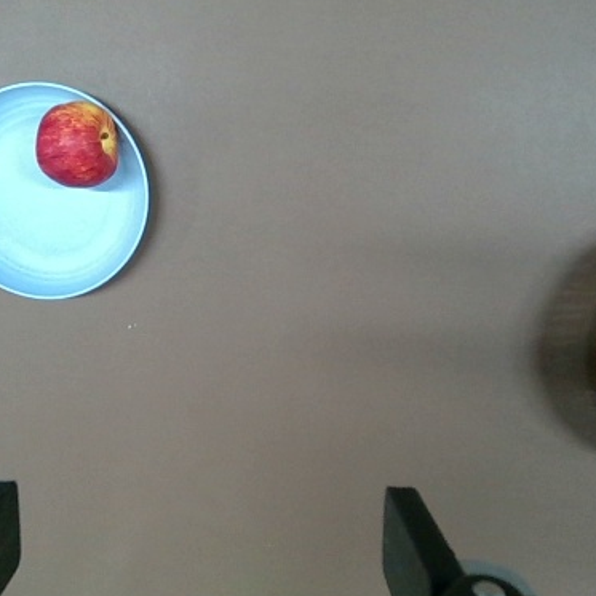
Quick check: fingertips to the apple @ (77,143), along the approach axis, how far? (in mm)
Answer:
361
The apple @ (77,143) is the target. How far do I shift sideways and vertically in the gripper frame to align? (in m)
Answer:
0.126 left; 0.151 up
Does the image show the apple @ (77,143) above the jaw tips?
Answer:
yes
